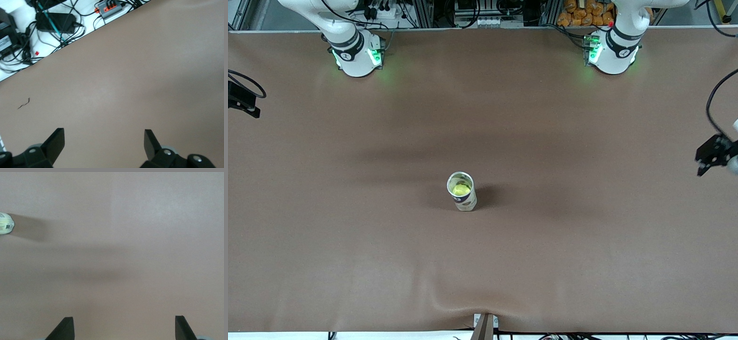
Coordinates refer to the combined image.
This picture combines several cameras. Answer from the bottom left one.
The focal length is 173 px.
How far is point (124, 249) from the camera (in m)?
0.62
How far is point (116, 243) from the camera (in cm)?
61.3
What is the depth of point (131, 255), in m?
0.62
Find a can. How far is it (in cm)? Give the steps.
Pixel: (3, 223)
Edge pixels: (3, 213), (3, 234)
Size in pixels = 234 - 213 = 21 px
True size ≈ 7.0 cm
Distance = focal length * true size / size in pixels = 173 * 7.0 / 21 = 57.7 cm
